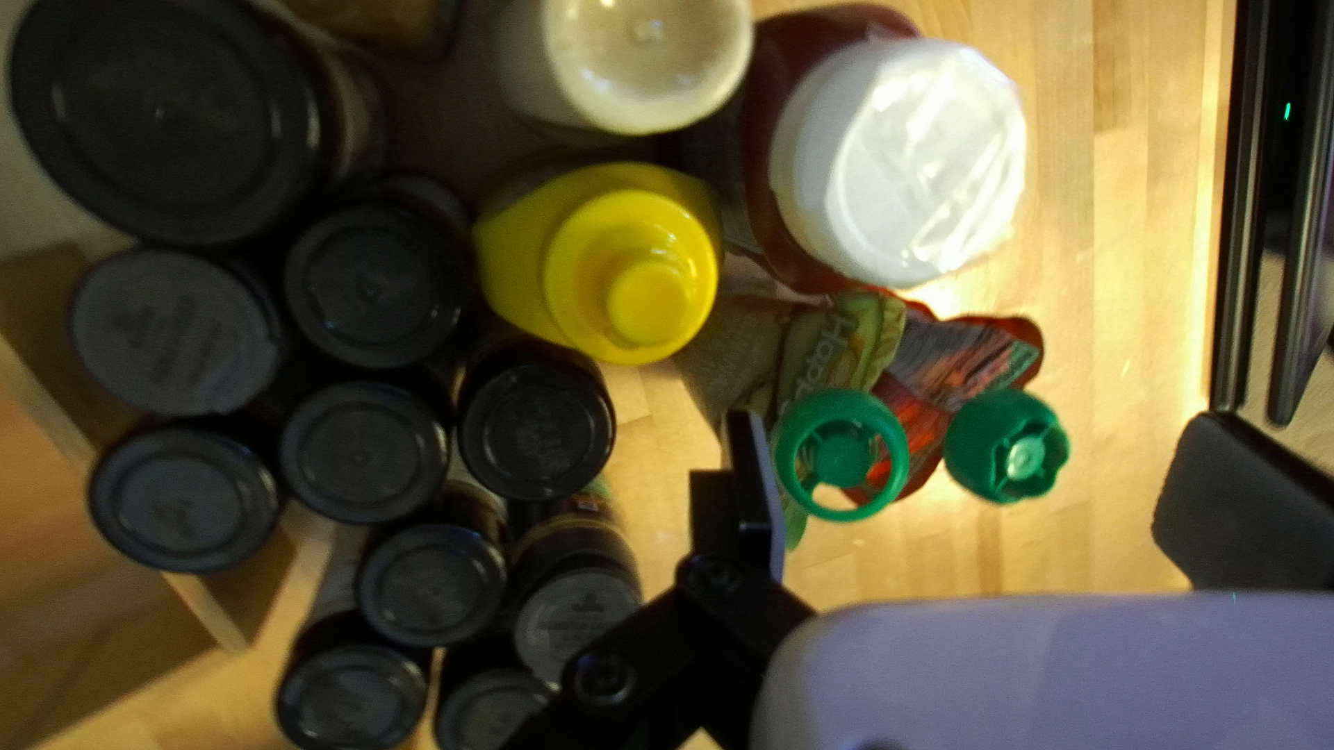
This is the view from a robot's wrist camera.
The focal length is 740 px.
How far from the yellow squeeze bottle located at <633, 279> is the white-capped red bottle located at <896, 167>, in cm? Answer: 6.2
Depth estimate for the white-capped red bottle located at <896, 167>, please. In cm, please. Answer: 15.7
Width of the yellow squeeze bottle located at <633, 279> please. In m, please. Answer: 0.047
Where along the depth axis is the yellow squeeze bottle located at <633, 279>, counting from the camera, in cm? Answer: 14.7
